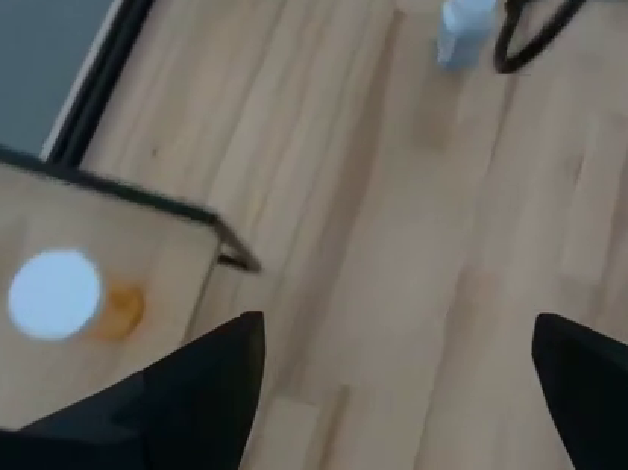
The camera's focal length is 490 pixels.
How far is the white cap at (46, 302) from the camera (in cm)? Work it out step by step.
Real size ~ 4.5 cm
Edges: (20, 329), (89, 261)
Size in pixels = sqrt((89 - 20)**2 + (329 - 261)**2) = 97 px
Depth = focal length * real size / size in pixels = 490 * 4.5 / 97 = 22.7 cm
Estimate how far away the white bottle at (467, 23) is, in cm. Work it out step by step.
Real size ~ 4.8 cm
Edges: (441, 20), (493, 27)
Size in pixels = sqrt((493 - 441)**2 + (27 - 20)**2) = 52 px
Depth = focal length * real size / size in pixels = 490 * 4.8 / 52 = 45.2 cm
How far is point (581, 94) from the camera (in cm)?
52.0
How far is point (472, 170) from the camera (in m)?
0.50
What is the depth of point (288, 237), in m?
0.47
